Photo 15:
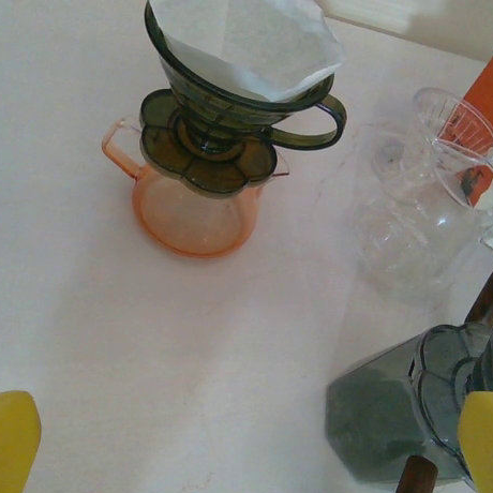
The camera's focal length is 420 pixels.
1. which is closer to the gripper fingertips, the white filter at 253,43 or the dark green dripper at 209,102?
The dark green dripper.
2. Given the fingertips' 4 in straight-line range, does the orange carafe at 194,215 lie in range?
No.
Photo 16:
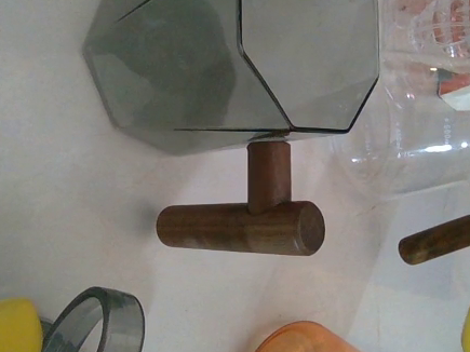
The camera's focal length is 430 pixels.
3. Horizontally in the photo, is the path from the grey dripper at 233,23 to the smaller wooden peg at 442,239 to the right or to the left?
Right.
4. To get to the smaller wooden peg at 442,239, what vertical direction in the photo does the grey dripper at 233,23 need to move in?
Down.
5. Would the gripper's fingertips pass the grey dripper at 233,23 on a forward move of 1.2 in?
No.
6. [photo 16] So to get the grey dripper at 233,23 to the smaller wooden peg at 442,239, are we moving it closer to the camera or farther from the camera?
Farther.
